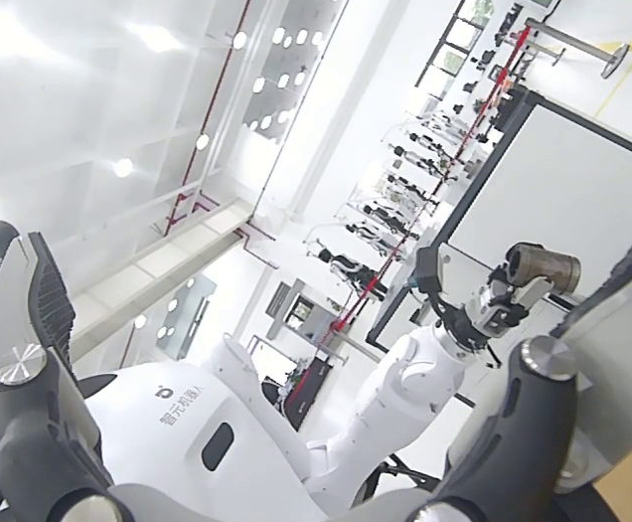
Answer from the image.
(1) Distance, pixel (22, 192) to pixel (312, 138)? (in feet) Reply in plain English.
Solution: Roughly 11.4 feet in a straight line.
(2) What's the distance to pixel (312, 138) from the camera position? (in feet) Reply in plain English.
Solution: Pixel (312, 138) sits about 19.8 feet away.
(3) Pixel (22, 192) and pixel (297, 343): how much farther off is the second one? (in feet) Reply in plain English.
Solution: 7.4 feet, approximately.
